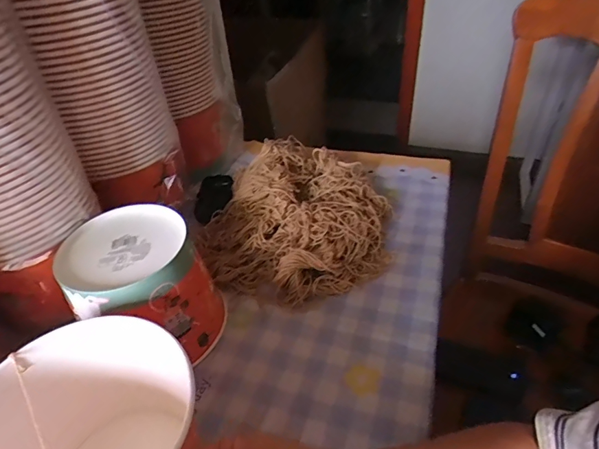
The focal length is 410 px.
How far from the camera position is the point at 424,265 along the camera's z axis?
0.551 metres

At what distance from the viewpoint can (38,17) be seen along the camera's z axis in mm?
400

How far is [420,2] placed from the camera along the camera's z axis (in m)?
1.511

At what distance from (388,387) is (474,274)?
2.102ft

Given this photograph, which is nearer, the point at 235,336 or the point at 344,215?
the point at 235,336

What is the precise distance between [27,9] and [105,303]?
0.293 m

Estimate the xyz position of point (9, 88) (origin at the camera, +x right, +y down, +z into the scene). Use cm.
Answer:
(-25.1, -11.8, 35.4)

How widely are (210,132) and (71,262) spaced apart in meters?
0.382

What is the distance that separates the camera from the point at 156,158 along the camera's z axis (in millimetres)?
543

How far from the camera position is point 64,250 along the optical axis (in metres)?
0.413

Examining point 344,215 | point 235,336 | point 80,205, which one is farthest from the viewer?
point 344,215

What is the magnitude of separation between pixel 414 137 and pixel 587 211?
44.36 inches

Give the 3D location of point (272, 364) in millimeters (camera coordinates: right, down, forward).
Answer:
(-30, 155, 452)

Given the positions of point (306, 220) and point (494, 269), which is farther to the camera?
point (494, 269)

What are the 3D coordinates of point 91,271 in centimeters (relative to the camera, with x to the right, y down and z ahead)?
(-20.5, 4.6, 40.1)

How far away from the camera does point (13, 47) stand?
0.361m

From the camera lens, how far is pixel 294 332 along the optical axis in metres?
0.479

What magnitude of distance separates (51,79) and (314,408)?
438 mm

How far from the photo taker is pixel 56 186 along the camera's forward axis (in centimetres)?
40.6

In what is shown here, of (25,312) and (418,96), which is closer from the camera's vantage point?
(25,312)

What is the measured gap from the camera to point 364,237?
1.741 feet

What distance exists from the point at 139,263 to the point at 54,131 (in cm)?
16.2

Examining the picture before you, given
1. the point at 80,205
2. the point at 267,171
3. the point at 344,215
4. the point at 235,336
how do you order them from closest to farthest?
the point at 80,205, the point at 235,336, the point at 344,215, the point at 267,171
